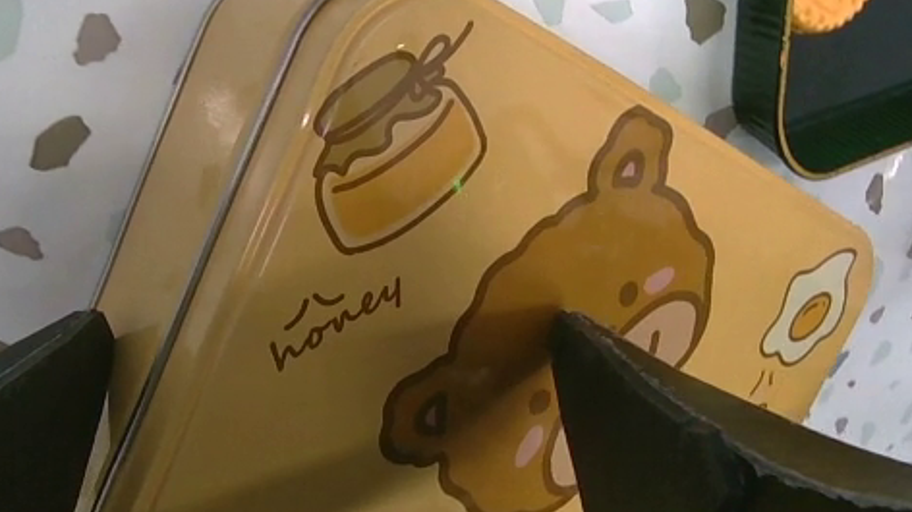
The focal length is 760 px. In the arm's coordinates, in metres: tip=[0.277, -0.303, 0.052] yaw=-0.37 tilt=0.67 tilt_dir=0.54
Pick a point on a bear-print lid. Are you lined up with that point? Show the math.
Bear-print lid: pixel (342, 487)
Where the gripper would land, going straight down: (328, 329)
Gap right in the picture ≈ -0.007 m
Gap up in the picture ≈ -0.020 m
Picture right, in the arm's axes = (cos(yaw), sin(yaw)) = (cos(-0.37), sin(-0.37)) = (0.932, -0.362)
Picture up, in the arm's axes = (-sin(yaw), cos(yaw)) = (0.362, 0.932)
Move = gap right × picture right + gap up × picture up = -0.007 × (0.932, -0.362) + (-0.020) × (0.362, 0.932) = (-0.014, -0.016) m
Goal = tip + move = (0.277, -0.303) + (-0.014, -0.016) = (0.263, -0.319) m
Distance to move = √((-0.014)² + (-0.016)²) = 0.021 m
Lined up (within 0.02 m)? 0.021 ≥ 0.02, so no
